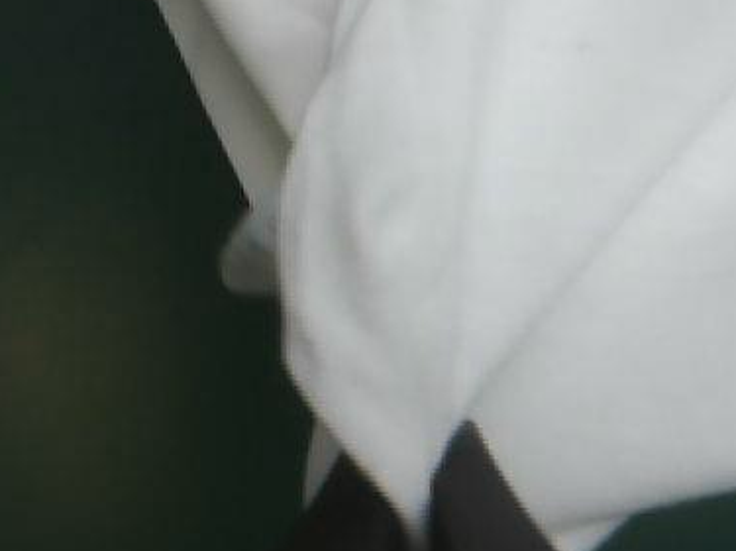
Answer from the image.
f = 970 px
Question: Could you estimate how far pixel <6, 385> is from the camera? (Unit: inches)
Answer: Maybe 8.1 inches.

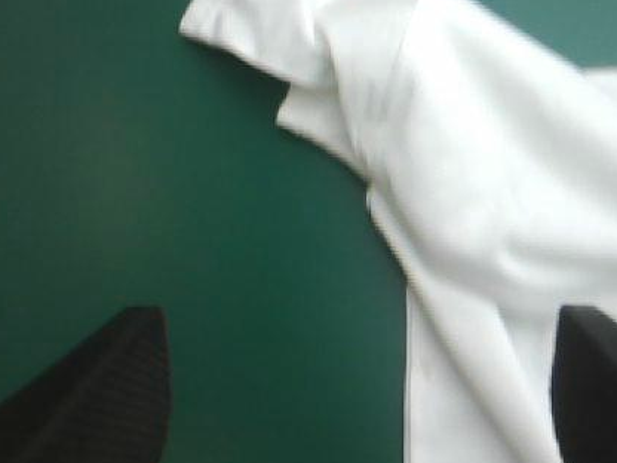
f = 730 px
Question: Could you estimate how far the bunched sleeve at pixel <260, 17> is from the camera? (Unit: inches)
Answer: Maybe 14.2 inches.

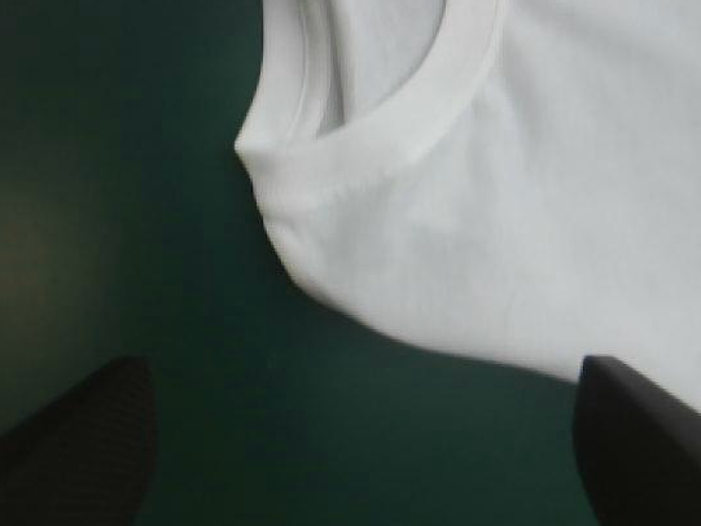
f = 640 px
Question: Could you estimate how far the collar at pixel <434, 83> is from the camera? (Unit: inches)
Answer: Maybe 9.2 inches.

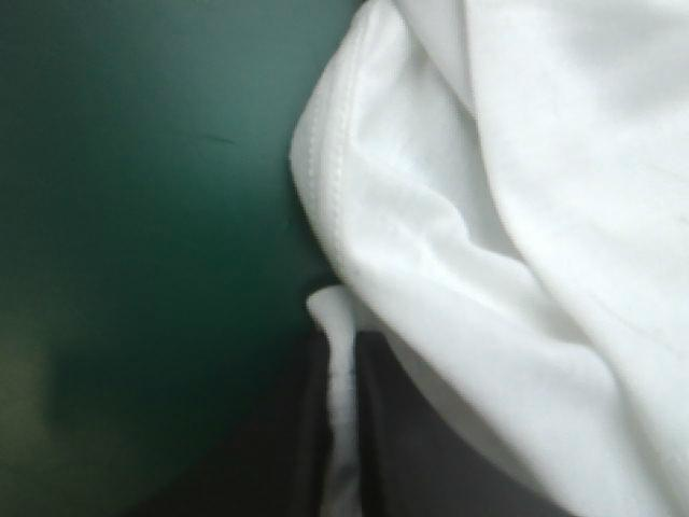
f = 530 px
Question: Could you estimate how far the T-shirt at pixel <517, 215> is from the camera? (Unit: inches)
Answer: Maybe 4.6 inches.

